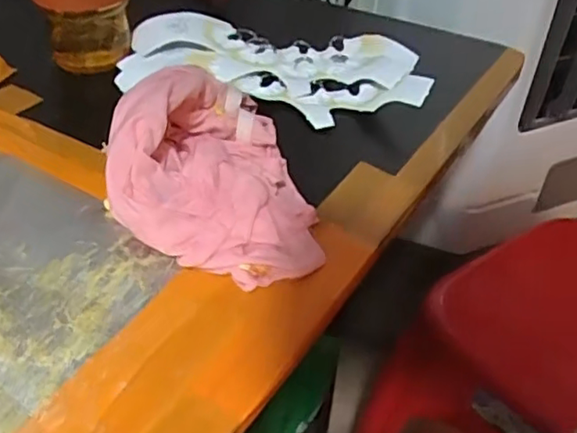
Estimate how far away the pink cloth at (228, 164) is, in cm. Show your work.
Endpoints: (200, 67), (201, 270)
Physical size ≈ 12.3 cm
Size in pixels = sqrt((201 - 200)^2 + (270 - 67)^2) = 203 px
Focal length ≈ 620 px
Depth = focal length * physical size / size in pixels = 620 * 12.3 / 203 = 37.6 cm
